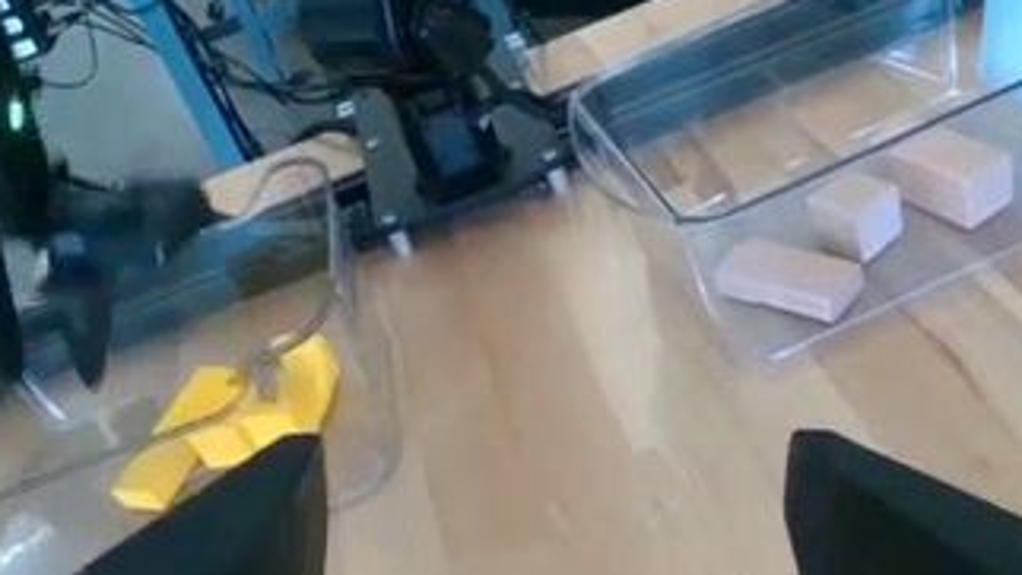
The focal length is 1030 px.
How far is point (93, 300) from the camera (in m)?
0.46
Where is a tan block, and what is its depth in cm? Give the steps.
Location: (855, 204)
Edge pixels: (818, 230), (899, 203)
Apparent size = sqrt((899 - 818)^2 + (230 - 203)^2) = 85 px
Actual size ≈ 4.2 cm
Distance = focal length * actual size / apparent size = 1030 * 4.2 / 85 = 50.9 cm
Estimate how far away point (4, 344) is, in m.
0.49
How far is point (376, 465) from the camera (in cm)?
50.1
